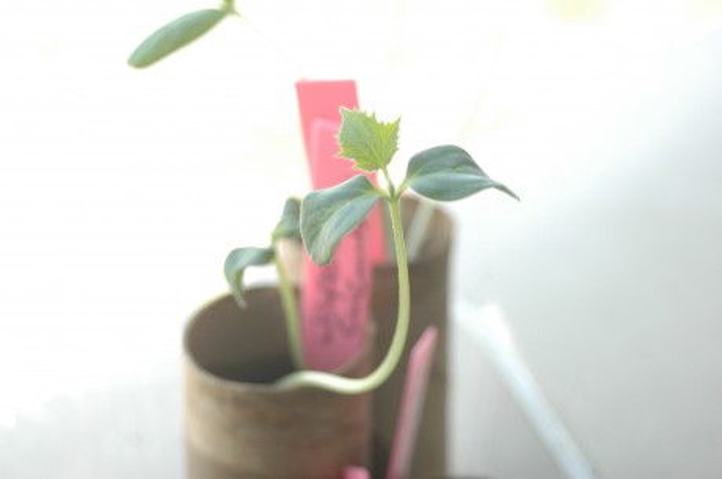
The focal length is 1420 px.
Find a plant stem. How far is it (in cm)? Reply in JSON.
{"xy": [394, 344], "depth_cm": 31.9}
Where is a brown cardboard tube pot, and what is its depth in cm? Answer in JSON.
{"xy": [261, 409], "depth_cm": 34.5}
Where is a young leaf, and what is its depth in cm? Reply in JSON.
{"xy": [448, 175], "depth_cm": 28.7}
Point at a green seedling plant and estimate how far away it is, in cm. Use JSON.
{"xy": [349, 212], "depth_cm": 28.1}
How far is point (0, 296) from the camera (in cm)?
42.0
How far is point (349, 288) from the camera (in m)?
0.372
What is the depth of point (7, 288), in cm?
42.2
